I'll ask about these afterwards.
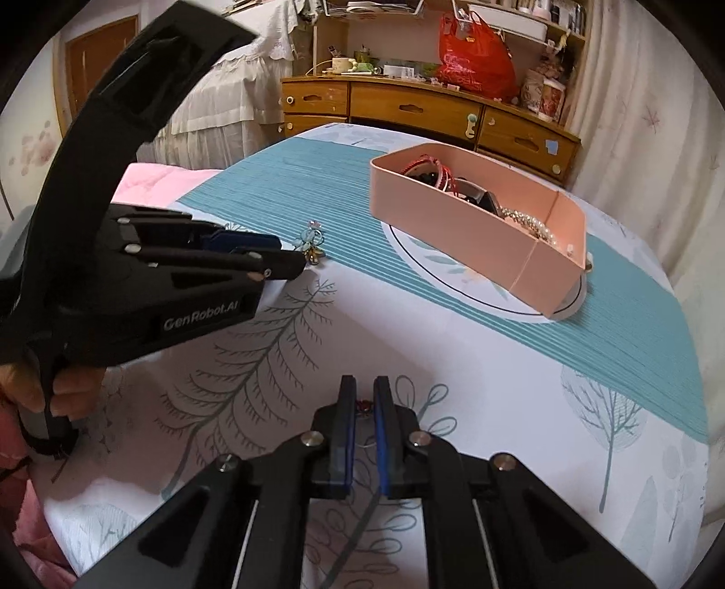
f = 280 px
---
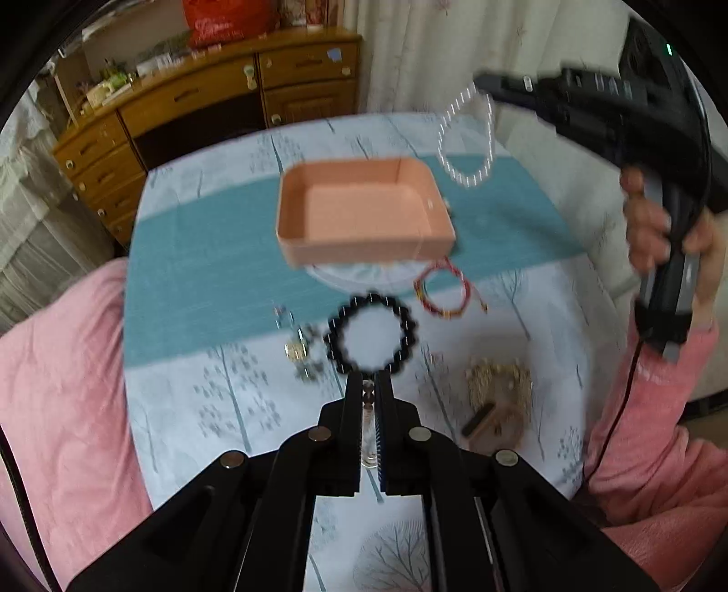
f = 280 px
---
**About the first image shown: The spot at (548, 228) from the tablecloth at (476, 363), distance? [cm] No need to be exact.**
Looks like 19 centimeters.

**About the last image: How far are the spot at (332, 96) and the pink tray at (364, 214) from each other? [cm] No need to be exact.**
Somewhere around 81 centimeters.

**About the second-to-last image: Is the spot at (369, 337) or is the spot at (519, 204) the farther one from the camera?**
It would be the spot at (519, 204).

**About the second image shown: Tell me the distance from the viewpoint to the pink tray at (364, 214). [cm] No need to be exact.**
The pink tray at (364, 214) sits about 33 centimeters away.

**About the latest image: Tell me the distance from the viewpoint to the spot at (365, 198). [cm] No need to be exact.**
That's 34 centimeters.

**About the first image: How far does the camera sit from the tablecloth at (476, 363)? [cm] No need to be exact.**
The camera is 14 centimeters from the tablecloth at (476, 363).

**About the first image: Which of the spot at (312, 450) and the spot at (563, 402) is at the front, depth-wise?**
The spot at (312, 450), by the look of it.

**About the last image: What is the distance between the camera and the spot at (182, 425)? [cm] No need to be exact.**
Roughly 22 centimeters.

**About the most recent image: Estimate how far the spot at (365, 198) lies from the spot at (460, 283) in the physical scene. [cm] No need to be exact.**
I'd say 16 centimeters.

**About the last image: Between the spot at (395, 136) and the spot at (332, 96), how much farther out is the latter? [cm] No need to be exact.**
Looks like 39 centimeters.

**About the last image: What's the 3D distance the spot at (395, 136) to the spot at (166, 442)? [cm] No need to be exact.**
~53 centimeters

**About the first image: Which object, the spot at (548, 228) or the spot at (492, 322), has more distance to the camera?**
The spot at (548, 228) is more distant.

